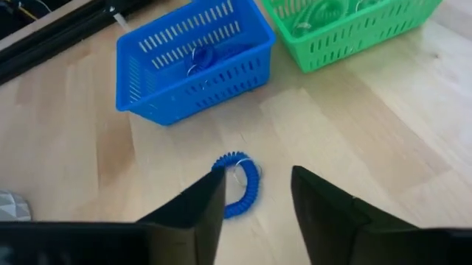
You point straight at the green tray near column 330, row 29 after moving 6.2 cm right and 7.0 cm up.
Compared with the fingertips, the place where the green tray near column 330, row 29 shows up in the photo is higher.
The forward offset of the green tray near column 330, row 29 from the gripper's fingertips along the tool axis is 10.7 cm.
